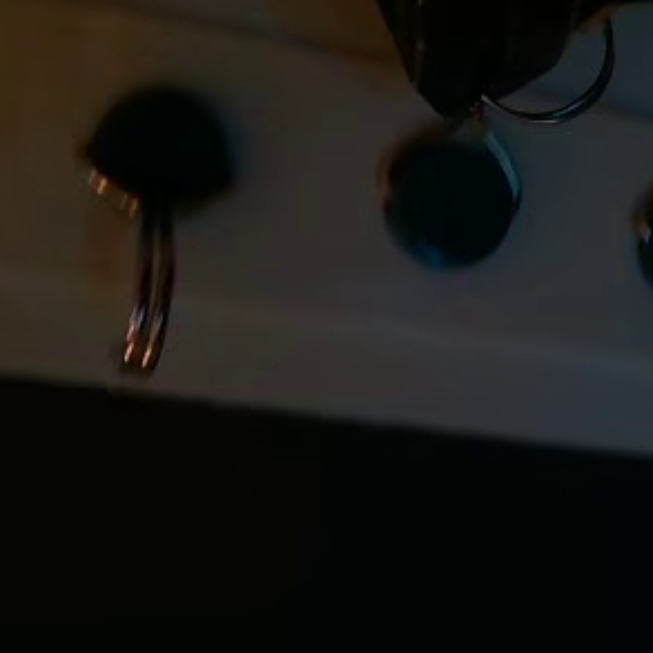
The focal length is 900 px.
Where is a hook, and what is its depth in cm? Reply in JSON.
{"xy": [451, 190], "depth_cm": 14.6}
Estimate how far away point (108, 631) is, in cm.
15.7
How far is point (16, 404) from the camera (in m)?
0.149
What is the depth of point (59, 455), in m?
0.151
